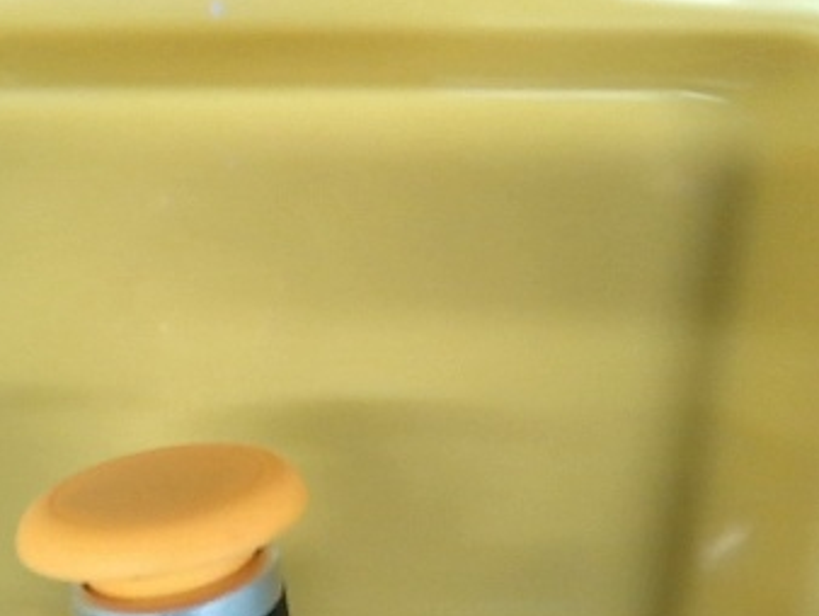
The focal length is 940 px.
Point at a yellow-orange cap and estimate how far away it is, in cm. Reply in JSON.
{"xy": [163, 522], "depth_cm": 11.8}
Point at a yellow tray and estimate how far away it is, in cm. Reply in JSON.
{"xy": [563, 236], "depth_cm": 17.6}
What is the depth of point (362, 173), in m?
0.171
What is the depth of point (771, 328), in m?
0.171
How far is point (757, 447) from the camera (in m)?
0.177
